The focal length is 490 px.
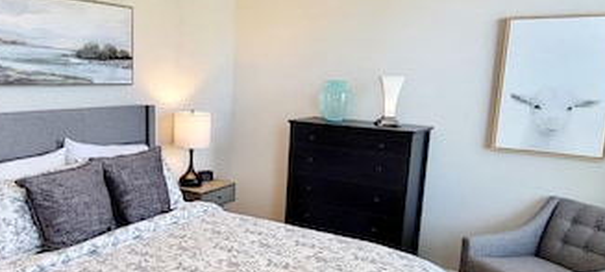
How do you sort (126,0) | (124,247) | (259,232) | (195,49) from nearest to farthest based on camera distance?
1. (124,247)
2. (259,232)
3. (126,0)
4. (195,49)

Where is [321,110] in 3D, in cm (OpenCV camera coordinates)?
(11, -20, 391)

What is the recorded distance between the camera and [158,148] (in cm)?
300

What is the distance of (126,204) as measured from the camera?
2526mm

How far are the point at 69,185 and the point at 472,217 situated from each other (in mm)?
2776

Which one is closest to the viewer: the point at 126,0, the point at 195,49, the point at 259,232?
the point at 259,232

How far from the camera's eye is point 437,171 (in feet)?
12.5

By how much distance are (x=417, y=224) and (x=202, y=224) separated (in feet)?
5.54

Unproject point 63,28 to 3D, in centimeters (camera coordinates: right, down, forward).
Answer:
(-148, -67, 279)

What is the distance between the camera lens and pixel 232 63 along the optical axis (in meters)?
4.44

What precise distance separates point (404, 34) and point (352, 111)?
27.0 inches

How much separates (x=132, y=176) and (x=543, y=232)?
2.54 metres

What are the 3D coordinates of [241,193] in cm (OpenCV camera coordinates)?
(-60, 54, 455)

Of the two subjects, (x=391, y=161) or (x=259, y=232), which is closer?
(x=259, y=232)

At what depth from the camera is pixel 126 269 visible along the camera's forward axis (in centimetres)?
199

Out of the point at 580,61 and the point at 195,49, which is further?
the point at 195,49

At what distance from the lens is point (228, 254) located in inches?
90.0

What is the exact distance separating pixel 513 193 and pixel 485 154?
1.00 ft

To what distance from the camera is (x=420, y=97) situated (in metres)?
3.79

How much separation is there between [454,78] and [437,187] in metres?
0.80

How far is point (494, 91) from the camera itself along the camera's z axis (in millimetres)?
3570

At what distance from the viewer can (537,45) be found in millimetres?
3403

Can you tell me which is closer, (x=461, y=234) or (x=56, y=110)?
(x=56, y=110)
